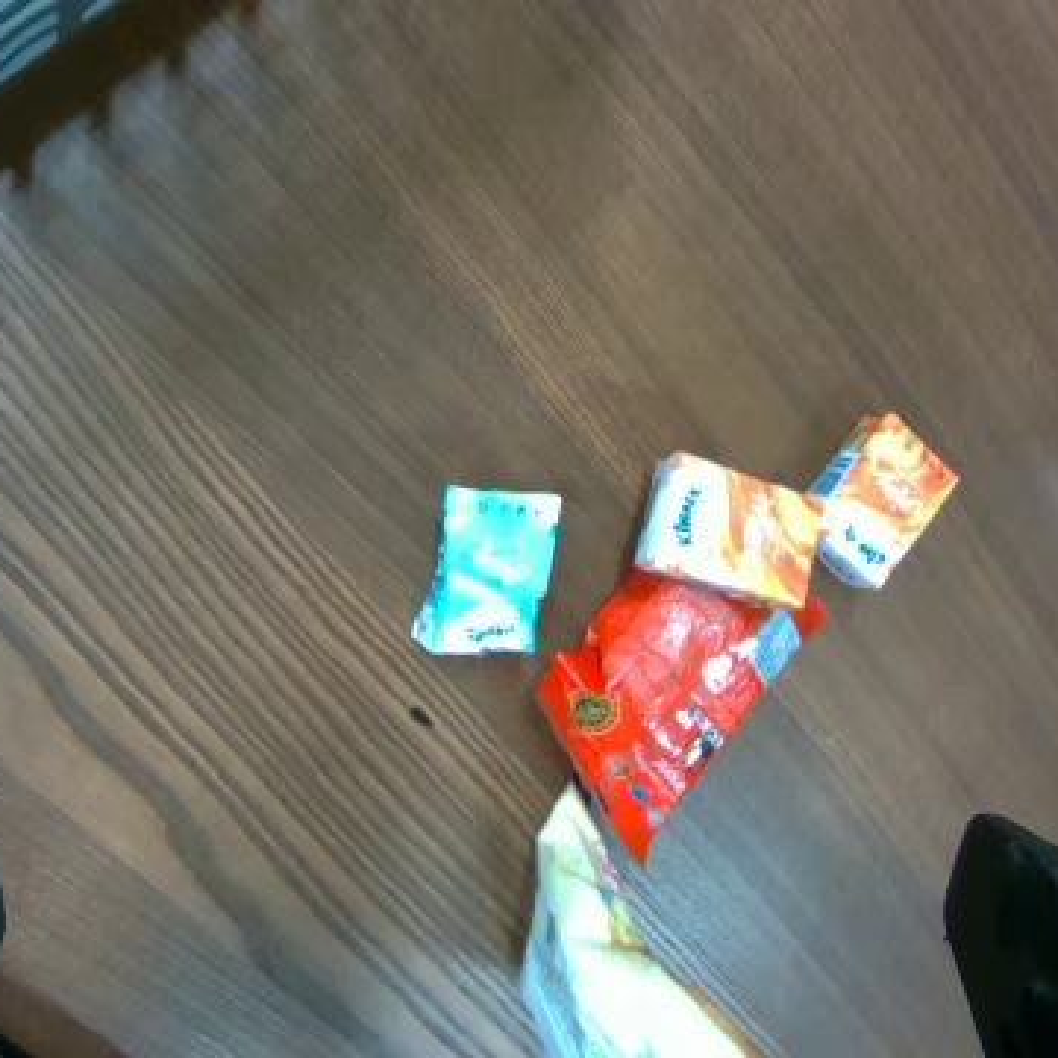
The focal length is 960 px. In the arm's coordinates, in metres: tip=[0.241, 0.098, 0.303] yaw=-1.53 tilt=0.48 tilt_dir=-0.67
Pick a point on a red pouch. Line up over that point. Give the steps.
Red pouch: pixel (653, 692)
Going straight down, the gripper lands at: (224, 535)
Error right in the image ≈ 0.184 m
Error up in the image ≈ -0.071 m
Image right, in the arm's axes = (cos(yaw), sin(yaw)) = (cos(-1.53), sin(-1.53)) = (0.041, -0.999)
Image up, in the arm's axes = (-sin(yaw), cos(yaw)) = (0.999, 0.041)
Move = error right × image right + error up × image up = 0.184 × (0.041, -0.999) + (-0.071) × (0.999, 0.041) = (-0.063, -0.187) m
Goal = tip + move = (0.241, 0.098) + (-0.063, -0.187) = (0.178, -0.089) m
Length of the move = √((-0.063)² + (-0.187)²) = 0.197 m
Lined up before moving (within 0.02 m)? 0.197 ≥ 0.02, so no
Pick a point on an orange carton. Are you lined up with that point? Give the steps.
Orange carton: pixel (889, 483)
Going straight down, the gripper lands at: (224, 535)
Error right in the image ≈ 0.314 m
Error up in the image ≈ 0.022 m
Image right, in the arm's axes = (cos(yaw), sin(yaw)) = (cos(-1.53), sin(-1.53)) = (0.041, -0.999)
Image up, in the arm's axes = (-sin(yaw), cos(yaw)) = (0.999, 0.041)
Move = error right × image right + error up × image up = 0.314 × (0.041, -0.999) + 0.022 × (0.999, 0.041) = (0.035, -0.313) m
Goal = tip + move = (0.241, 0.098) + (0.035, -0.313) = (0.276, -0.215) m
Length of the move = √(0.035² + (-0.313)²) = 0.315 m
Lined up (within 0.02 m)? 0.315 ≥ 0.02, so no
